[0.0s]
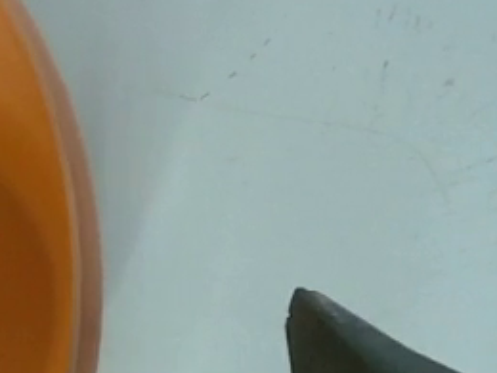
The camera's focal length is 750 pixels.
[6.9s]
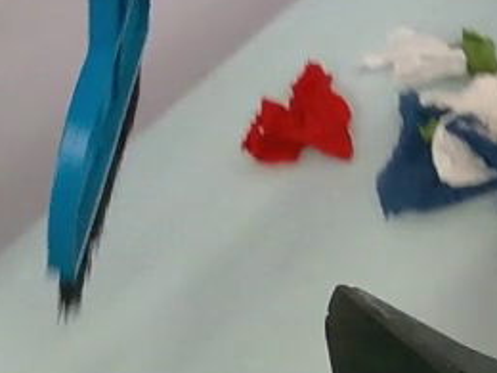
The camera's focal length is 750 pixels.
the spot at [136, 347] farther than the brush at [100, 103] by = 31.1 cm
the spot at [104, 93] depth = 19.9 cm
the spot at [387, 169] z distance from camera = 54.1 cm
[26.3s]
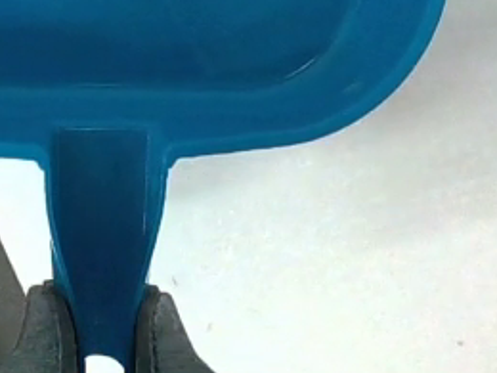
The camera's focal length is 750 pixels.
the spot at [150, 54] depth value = 13.7 cm
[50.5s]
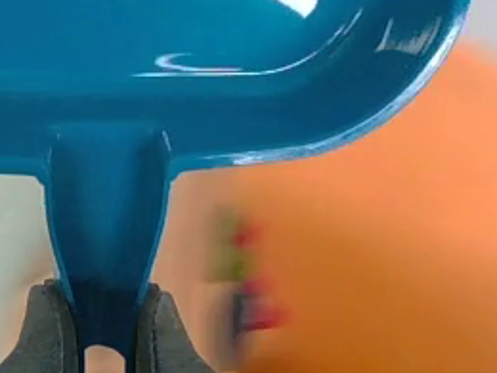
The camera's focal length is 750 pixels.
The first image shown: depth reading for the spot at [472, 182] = 42.4 cm
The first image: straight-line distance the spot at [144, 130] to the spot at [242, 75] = 6.1 cm
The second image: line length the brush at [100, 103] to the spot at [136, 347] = 34.0 cm
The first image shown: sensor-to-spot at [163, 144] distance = 39.9 cm
